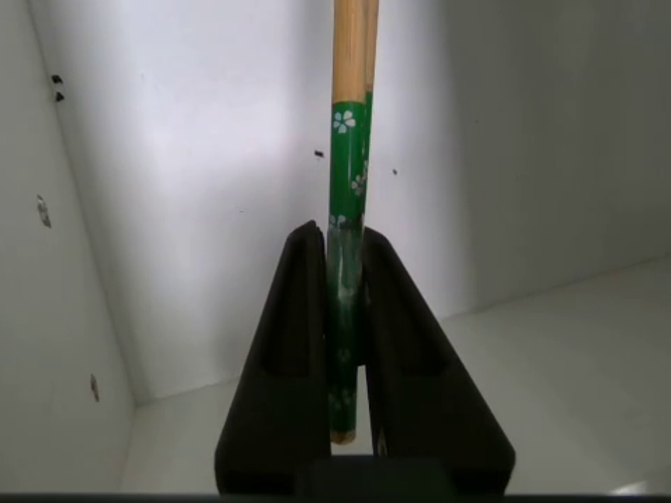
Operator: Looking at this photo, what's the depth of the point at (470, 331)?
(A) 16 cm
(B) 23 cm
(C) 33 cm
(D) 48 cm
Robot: B
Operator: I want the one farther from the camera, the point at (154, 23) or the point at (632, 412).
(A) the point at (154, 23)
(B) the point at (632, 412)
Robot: A
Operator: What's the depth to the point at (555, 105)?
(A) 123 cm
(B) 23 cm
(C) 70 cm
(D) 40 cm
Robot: B
